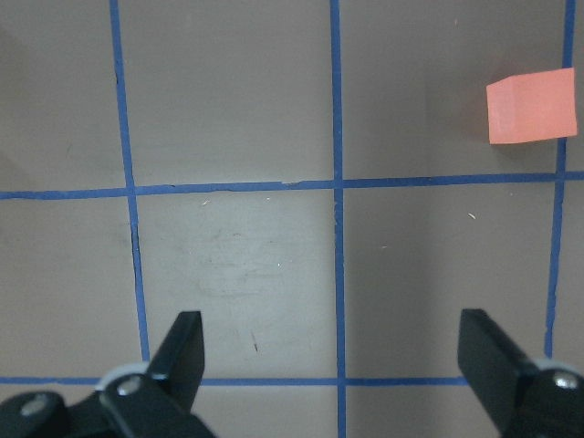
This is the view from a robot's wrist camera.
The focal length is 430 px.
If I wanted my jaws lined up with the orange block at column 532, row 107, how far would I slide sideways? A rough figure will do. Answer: right: 8 in
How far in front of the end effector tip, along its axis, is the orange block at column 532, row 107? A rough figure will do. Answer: 10 in
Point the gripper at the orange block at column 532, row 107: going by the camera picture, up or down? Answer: up
